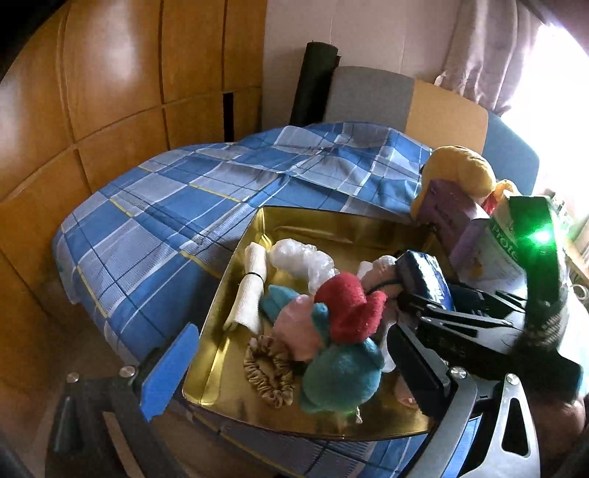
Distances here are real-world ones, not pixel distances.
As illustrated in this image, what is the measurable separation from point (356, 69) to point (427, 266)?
1046mm

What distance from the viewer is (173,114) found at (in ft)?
2.303

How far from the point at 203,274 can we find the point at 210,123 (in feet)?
3.148

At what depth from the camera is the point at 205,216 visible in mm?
384

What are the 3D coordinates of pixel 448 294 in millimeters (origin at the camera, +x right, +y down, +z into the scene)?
(150, 36, 177)

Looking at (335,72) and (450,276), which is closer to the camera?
(450,276)

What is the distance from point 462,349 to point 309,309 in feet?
0.451

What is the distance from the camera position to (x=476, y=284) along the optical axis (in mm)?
265

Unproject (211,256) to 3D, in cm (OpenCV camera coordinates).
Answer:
(-11.8, -0.1, 31.7)

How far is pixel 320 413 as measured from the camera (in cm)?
17.9

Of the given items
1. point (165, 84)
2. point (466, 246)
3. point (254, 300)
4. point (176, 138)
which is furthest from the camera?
point (176, 138)

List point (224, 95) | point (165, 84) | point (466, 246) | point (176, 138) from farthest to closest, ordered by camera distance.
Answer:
point (224, 95)
point (176, 138)
point (165, 84)
point (466, 246)

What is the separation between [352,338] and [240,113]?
1.313 meters

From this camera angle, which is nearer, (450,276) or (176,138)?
(450,276)

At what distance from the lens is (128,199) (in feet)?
1.401

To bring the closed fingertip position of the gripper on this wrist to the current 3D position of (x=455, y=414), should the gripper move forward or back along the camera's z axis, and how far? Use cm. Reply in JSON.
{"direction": "back", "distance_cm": 8.8}

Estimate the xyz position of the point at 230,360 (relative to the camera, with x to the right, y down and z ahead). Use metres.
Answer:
(-0.064, 0.109, 0.214)

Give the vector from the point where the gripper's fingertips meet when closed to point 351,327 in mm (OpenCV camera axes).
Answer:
(43, 16, 24)

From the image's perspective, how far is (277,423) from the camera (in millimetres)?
170

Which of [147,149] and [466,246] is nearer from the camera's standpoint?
[466,246]

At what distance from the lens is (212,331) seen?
20.4 cm

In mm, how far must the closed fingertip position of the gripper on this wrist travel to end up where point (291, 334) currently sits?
82

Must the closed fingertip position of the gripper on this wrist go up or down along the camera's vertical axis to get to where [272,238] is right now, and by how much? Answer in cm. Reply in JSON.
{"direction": "up", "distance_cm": 6.4}

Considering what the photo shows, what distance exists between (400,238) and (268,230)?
20.8 centimetres

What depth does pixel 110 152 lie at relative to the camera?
521 mm

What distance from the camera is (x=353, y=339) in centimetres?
15.1

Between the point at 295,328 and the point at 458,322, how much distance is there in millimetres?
140
